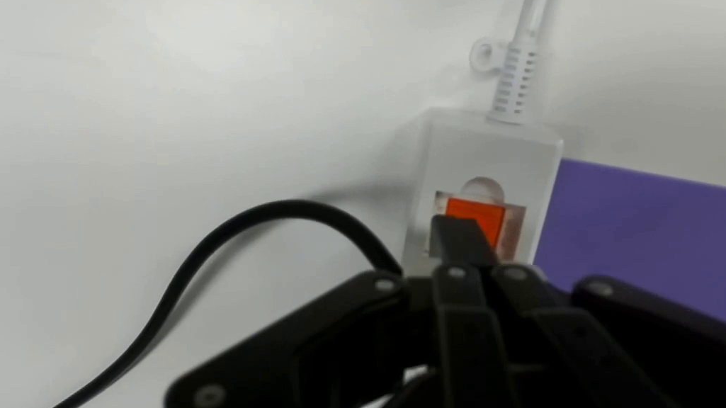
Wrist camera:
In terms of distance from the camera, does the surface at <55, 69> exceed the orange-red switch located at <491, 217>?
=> Yep
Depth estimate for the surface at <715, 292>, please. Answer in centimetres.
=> Around 23.1 cm
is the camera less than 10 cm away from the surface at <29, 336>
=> Nope
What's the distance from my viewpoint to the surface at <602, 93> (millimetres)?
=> Around 215 mm
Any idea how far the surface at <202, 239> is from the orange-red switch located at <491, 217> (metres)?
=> Around 0.136 m
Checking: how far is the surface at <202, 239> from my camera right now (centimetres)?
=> Around 24.7 cm
